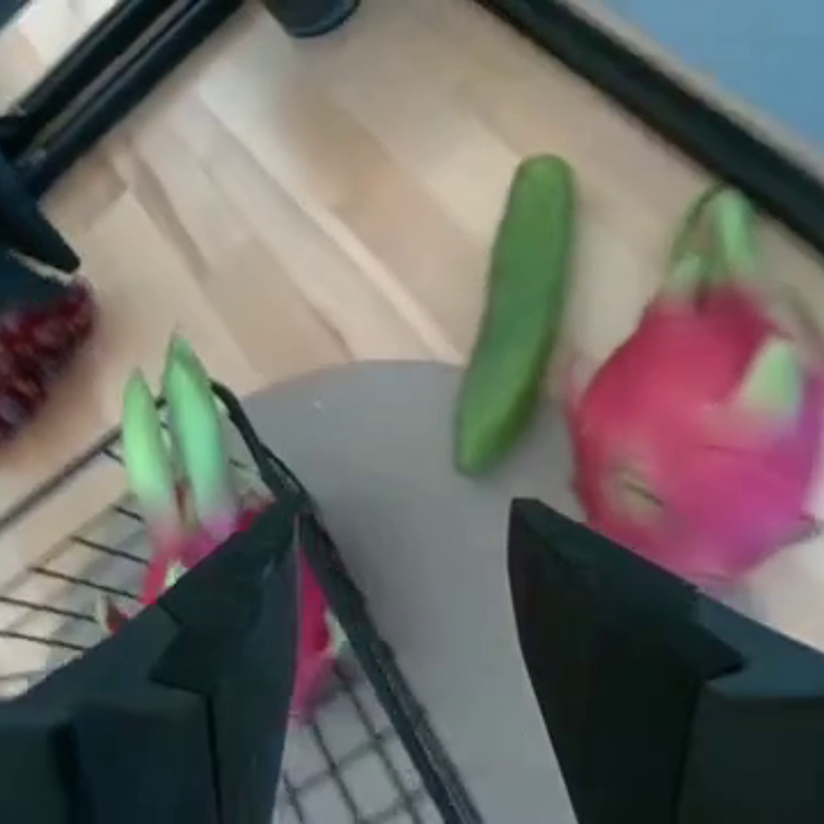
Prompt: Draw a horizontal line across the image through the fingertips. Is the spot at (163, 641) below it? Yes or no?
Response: Yes.

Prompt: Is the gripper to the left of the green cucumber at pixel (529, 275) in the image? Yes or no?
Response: yes

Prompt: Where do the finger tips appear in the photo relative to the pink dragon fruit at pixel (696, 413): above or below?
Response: In the photo, the finger tips are below the pink dragon fruit at pixel (696, 413).

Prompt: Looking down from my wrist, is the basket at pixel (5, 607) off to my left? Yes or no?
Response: yes

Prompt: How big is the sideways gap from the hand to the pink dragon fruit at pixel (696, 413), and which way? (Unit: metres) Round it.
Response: Should be 0.12 metres right.

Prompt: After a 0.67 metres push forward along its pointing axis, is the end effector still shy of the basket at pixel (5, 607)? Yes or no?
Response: no

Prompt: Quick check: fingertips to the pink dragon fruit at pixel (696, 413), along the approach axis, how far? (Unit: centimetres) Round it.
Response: Around 15 centimetres forward.

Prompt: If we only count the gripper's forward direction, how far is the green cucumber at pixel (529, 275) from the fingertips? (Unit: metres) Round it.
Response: Looks like 0.25 metres.

